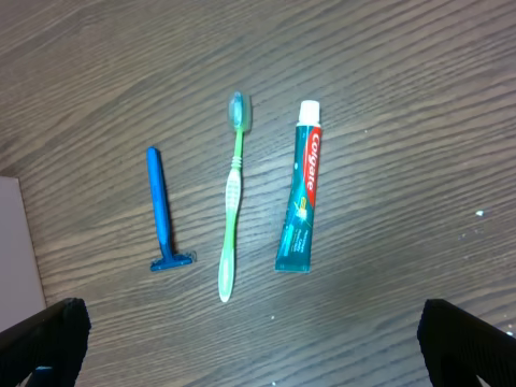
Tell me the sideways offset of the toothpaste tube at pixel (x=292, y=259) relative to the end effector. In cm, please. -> right: 3.6 cm
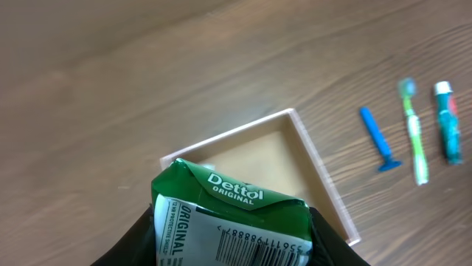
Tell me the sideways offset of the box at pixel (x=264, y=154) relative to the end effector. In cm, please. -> right: 4.8 cm
